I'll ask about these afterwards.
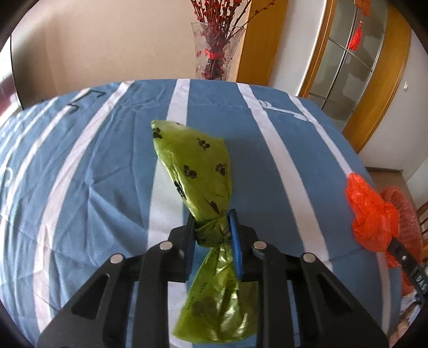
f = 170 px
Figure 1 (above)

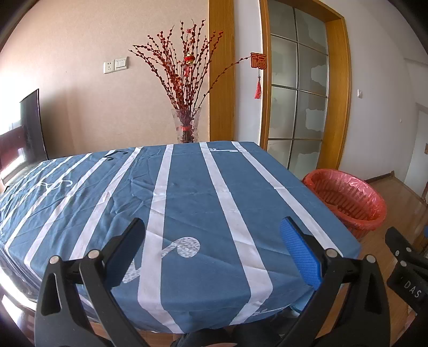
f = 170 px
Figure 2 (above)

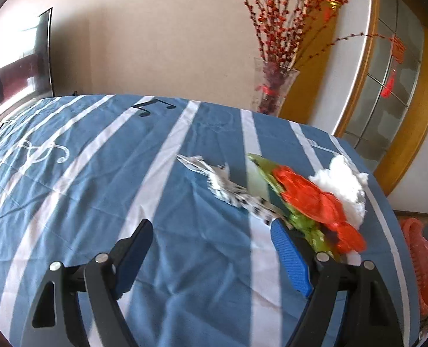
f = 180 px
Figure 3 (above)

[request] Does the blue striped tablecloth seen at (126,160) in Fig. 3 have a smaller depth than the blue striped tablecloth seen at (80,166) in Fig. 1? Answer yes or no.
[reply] no
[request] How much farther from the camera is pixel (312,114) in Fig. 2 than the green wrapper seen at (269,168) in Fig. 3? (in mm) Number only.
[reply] 1182
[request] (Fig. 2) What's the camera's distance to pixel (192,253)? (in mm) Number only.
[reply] 206
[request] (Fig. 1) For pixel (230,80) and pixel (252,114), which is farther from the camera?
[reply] pixel (230,80)
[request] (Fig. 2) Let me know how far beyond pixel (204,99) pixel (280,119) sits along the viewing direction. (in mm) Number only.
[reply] 452
